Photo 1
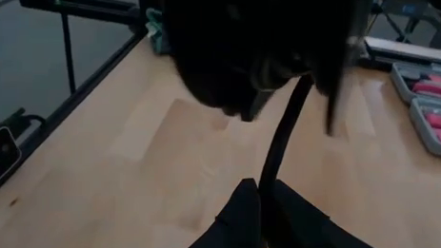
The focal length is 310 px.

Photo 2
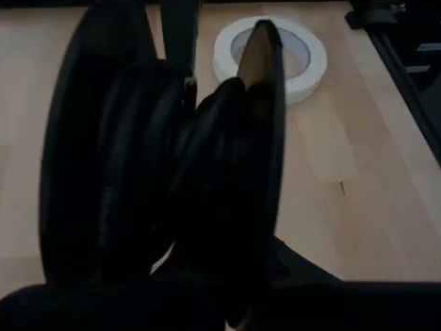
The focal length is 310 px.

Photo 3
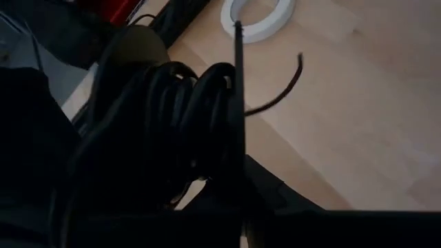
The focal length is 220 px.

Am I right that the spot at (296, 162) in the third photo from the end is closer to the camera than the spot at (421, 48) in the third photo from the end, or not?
Yes
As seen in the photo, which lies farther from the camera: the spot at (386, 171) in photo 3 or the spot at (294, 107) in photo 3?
spot at (294, 107) in photo 3
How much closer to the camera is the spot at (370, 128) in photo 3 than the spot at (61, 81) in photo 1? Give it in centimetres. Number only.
162.7
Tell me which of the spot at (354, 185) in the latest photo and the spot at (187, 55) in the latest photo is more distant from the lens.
spot at (187, 55) in the latest photo
